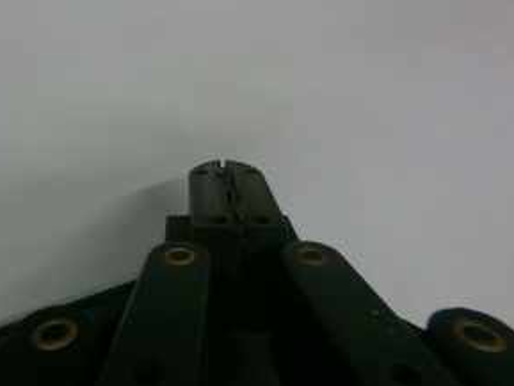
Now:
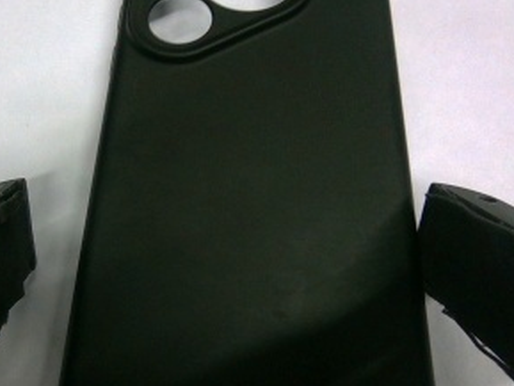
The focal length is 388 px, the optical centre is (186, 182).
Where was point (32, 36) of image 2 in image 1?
out of view
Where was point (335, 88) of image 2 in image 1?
out of view
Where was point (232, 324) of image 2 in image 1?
out of view
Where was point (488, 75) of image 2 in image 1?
out of view
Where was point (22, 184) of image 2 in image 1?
on the gripper
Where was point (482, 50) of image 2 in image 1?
out of view
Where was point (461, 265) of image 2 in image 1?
on the gripper
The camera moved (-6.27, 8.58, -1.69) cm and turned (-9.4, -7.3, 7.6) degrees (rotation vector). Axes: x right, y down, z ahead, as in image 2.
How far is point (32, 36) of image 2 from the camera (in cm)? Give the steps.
Same point in image 1: out of view, so can't triangulate
Depth by eye ≈ 12.1 cm
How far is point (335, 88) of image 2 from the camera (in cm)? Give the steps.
Same point in image 1: out of view, so can't triangulate
Depth by eye ≈ 9.1 cm
